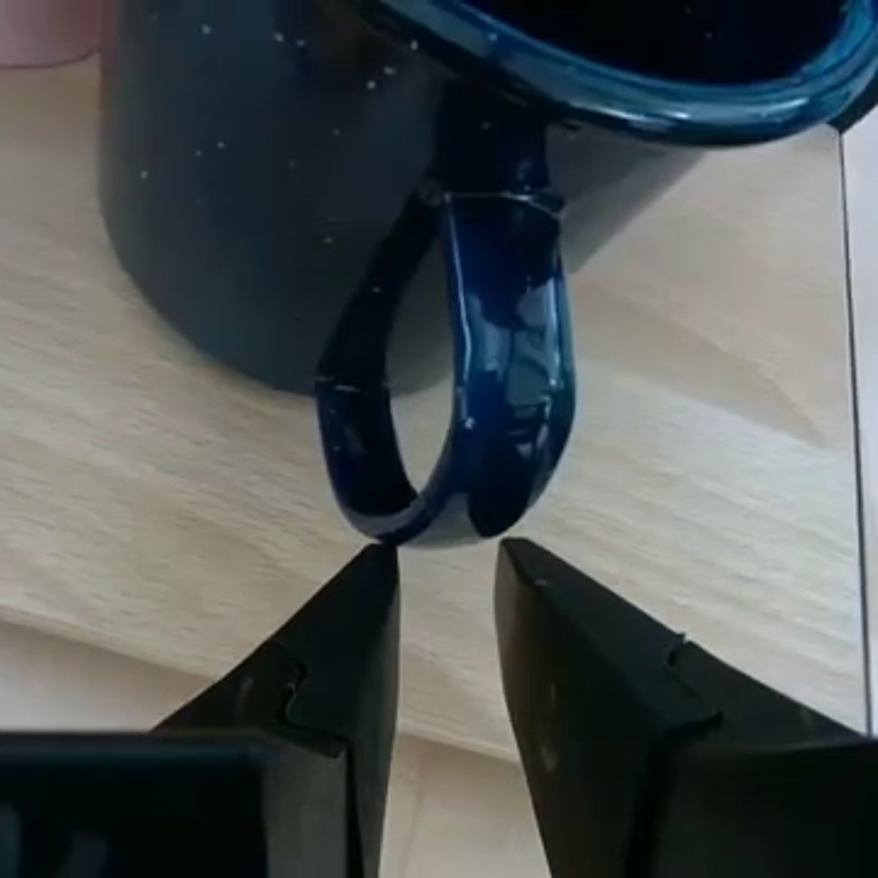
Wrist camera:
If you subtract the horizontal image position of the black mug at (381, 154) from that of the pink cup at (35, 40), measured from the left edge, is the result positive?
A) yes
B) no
B
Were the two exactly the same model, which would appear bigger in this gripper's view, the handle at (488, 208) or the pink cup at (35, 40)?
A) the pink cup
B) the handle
B
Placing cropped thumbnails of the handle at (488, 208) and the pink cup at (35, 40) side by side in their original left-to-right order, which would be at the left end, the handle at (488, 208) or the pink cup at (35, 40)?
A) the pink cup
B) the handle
A
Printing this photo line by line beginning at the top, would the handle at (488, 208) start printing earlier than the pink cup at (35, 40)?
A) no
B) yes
A
